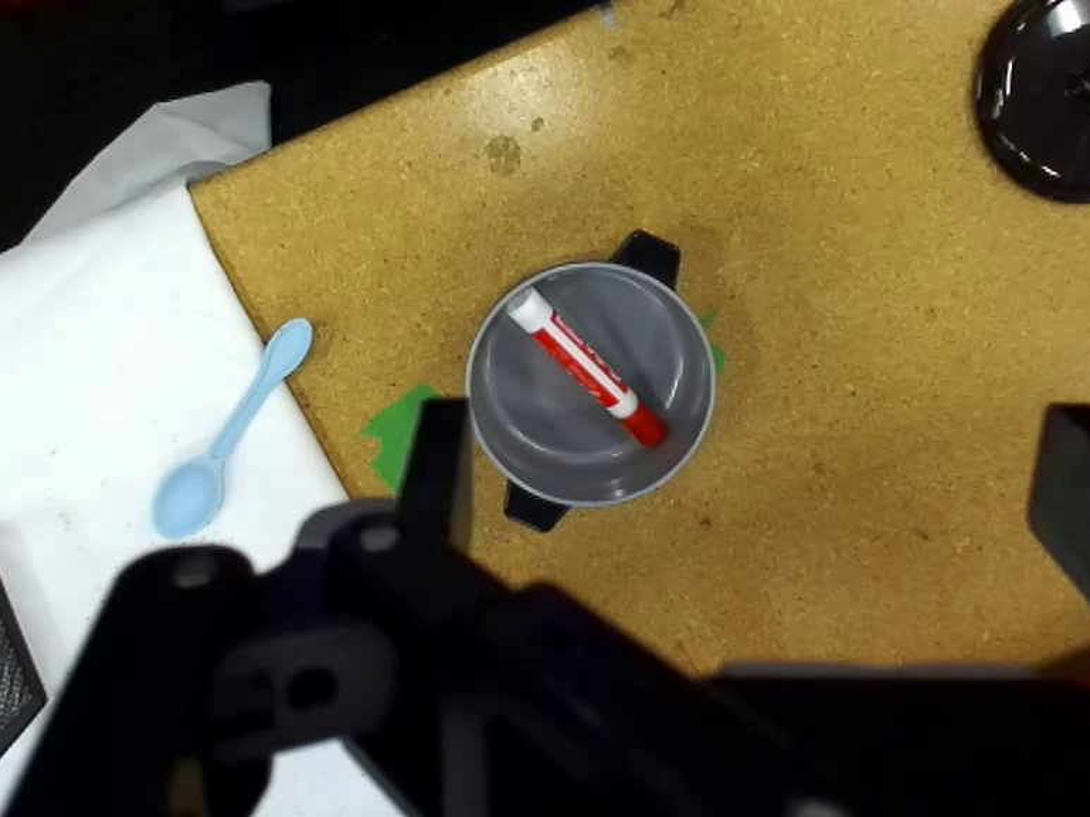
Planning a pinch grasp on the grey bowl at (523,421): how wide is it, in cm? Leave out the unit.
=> 13.3
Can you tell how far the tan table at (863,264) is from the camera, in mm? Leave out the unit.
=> 570
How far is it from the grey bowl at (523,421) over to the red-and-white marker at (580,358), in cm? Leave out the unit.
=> 7.0
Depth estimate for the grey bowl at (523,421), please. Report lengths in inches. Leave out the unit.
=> 22.6
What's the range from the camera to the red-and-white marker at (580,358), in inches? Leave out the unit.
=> 20.5
